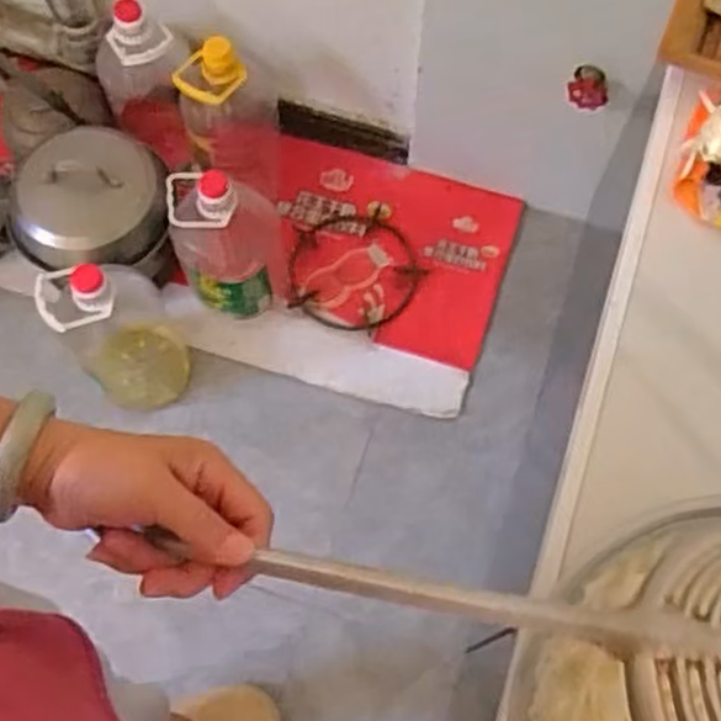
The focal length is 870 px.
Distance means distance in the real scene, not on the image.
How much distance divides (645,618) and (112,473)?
253mm

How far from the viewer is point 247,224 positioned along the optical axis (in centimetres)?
126.4

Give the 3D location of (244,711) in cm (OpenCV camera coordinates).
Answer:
(-15.7, 47.5, 118.5)

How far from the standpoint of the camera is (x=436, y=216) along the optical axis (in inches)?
58.93

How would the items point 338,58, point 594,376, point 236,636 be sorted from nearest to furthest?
point 594,376
point 236,636
point 338,58

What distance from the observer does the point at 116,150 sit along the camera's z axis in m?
1.276

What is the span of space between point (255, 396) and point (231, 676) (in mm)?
422

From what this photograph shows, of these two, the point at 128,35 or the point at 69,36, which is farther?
the point at 69,36

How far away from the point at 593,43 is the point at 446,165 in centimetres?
35.7

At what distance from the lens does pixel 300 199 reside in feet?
4.953

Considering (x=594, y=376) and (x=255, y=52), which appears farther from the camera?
(x=255, y=52)

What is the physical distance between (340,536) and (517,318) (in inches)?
17.60

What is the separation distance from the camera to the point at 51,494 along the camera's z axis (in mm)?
442

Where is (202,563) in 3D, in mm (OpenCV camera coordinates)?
(-80, 103, 441)

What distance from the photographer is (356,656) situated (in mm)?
1253

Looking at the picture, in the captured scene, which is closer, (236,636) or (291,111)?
(236,636)

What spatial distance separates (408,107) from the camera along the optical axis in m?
1.439

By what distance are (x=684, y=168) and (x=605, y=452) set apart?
24.4 cm

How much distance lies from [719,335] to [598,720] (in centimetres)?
31.4

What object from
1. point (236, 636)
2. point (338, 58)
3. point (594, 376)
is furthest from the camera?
point (338, 58)

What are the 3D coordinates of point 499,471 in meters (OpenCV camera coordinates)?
(0.211, 0.168, 1.327)

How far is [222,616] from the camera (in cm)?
128.4

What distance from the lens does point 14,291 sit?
1488 mm
